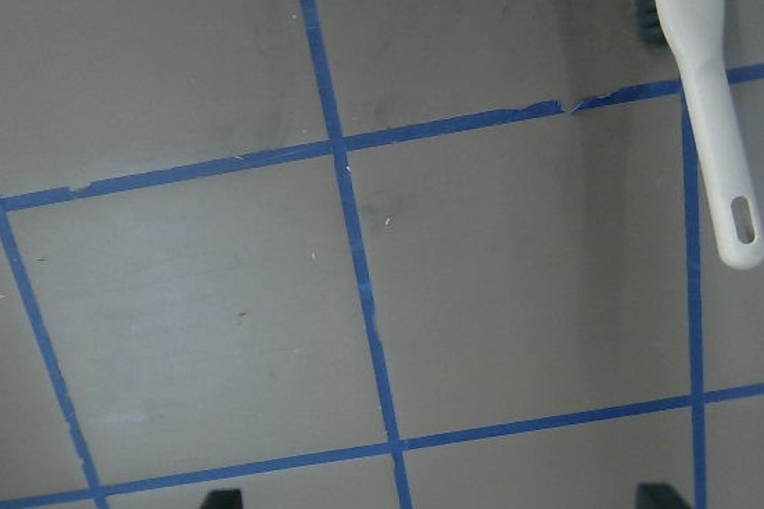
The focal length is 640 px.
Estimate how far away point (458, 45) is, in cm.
41.9
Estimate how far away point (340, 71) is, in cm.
42.4
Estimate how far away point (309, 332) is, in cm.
47.8
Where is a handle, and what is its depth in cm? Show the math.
Pixel: (723, 164)
Edges: (703, 64), (746, 267)
Span in the image = sqrt((746 - 703)^2 + (267 - 64)^2) = 208 px
Physical span ≈ 11.9 cm
Distance from the camera = focal length * physical span / span in the image = 640 * 11.9 / 208 = 36.6 cm
